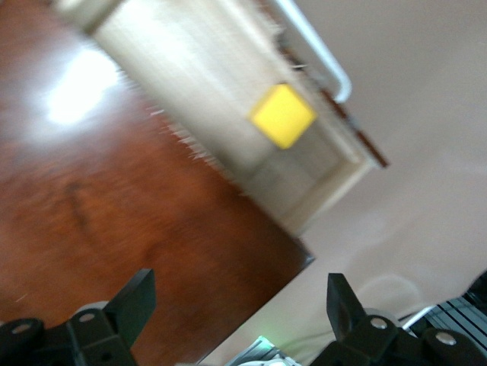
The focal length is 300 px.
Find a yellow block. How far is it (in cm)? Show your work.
Location: (284, 116)
Opposite edges: (263, 97), (302, 133)
Size in the image = √((302 - 263)² + (133 - 97)²) = 53 px
True size ≈ 6.6 cm
Distance from the camera = focal length · true size / size in the image = 300 · 6.6 / 53 = 37.4 cm
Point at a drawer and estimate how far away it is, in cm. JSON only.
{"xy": [190, 91], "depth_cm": 35.9}
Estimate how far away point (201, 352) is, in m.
0.340
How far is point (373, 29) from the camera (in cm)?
45.9
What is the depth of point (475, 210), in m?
0.608
